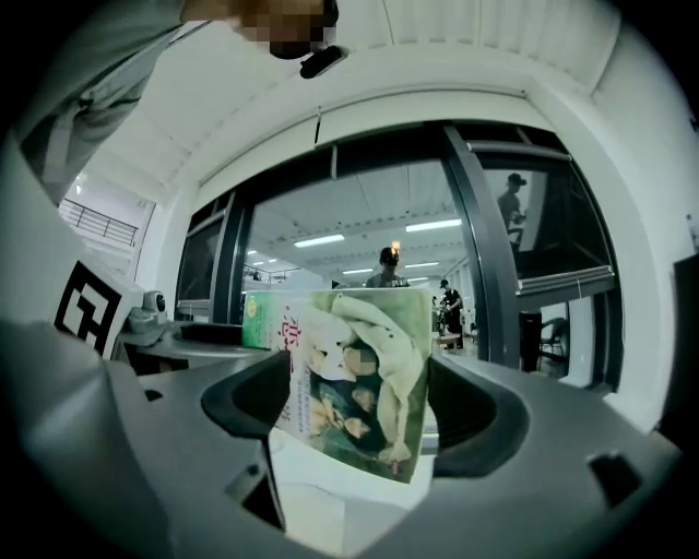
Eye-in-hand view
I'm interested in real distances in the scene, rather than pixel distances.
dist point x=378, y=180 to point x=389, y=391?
approx. 101.7 in
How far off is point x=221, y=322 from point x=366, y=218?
approx. 116.5 in
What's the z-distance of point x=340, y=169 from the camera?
approx. 45.1 in
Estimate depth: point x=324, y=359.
approx. 3.7 in
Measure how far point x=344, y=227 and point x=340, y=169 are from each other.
approx. 94.2 in
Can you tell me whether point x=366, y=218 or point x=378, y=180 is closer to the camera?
point x=378, y=180
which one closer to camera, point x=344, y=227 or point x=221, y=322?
point x=221, y=322
